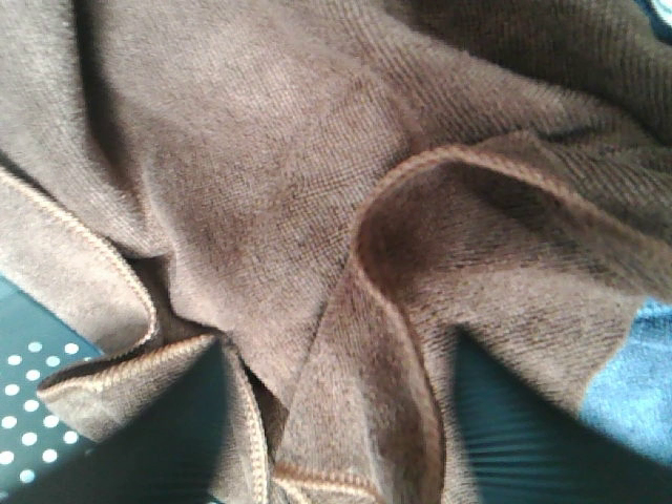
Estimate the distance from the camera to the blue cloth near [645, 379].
14.8 cm
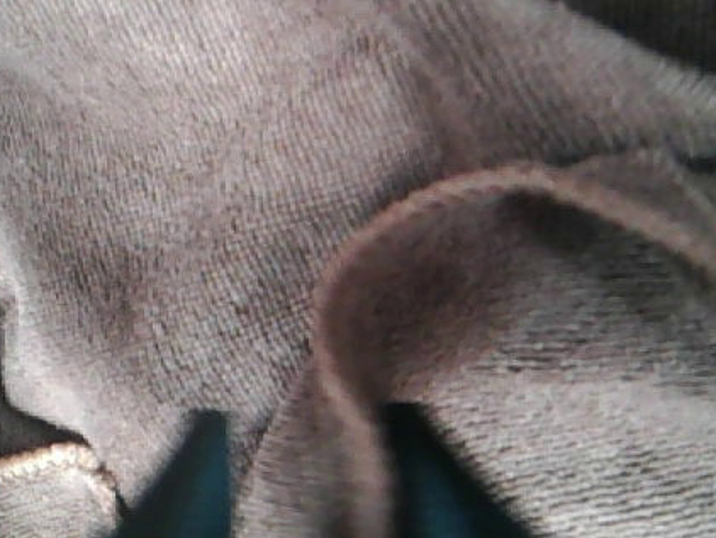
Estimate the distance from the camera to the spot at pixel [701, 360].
11.8 cm
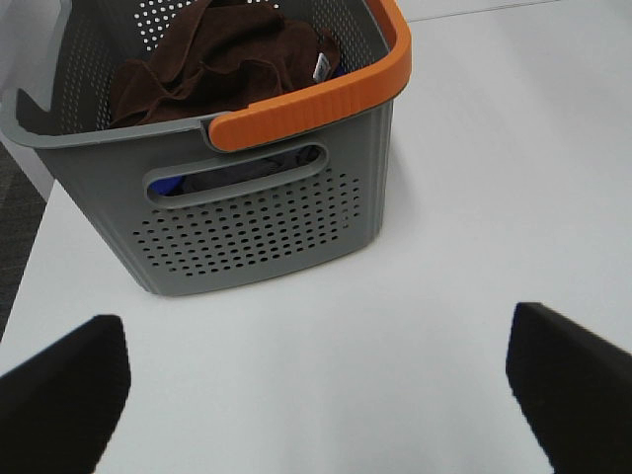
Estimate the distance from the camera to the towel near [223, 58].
56.2 cm
